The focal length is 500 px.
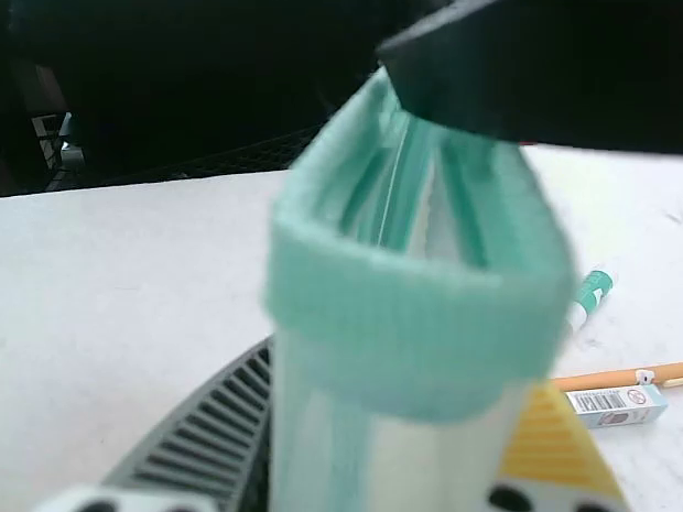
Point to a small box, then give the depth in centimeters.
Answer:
[618, 404], 28.5 centimeters

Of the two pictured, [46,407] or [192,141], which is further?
[192,141]

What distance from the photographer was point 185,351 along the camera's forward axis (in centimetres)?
33.0

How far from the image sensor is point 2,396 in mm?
296

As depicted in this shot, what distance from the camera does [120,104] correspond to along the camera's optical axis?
614 mm

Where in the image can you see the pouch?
(420, 329)

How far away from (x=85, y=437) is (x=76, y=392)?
3.5cm

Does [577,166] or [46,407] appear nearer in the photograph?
[46,407]

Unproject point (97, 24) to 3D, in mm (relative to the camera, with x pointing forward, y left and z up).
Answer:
(524, 256, 243)

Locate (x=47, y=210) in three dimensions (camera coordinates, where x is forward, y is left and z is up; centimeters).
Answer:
(45.2, 26.5, 4.1)

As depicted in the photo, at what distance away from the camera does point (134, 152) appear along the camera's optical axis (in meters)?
0.677

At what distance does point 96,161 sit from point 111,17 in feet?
0.803

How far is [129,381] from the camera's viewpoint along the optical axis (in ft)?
1.015

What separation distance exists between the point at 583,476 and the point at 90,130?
2.302 feet

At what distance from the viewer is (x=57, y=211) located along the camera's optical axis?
17.77 inches

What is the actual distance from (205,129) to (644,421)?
1.899 ft

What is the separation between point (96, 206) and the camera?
46.3 centimetres

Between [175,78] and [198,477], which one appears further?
[175,78]

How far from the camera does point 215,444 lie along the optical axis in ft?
0.428
